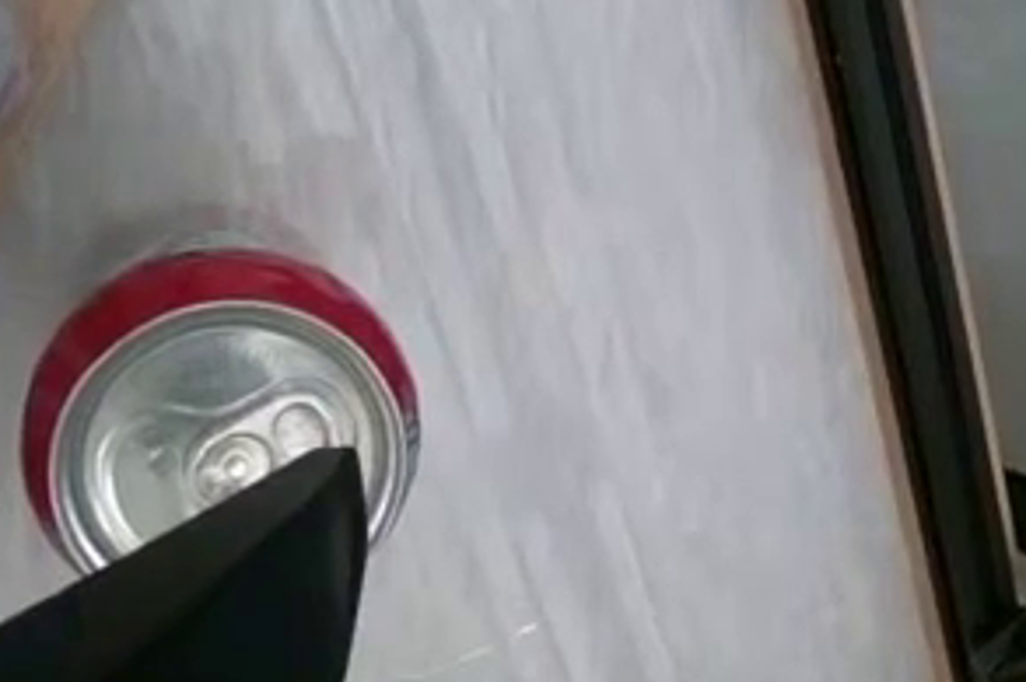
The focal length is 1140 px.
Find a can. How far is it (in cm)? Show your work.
Position in the image: (218, 368)
Edge pixels: (25, 416), (412, 378)
Apparent size = sqrt((412 - 25)^2 + (416 - 378)^2) = 389 px
Physical size: about 6.0 cm
Depth = focal length * physical size / apparent size = 1140 * 6.0 / 389 = 17.6 cm
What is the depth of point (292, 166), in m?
0.293
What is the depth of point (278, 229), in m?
0.295
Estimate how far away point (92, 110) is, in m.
0.274
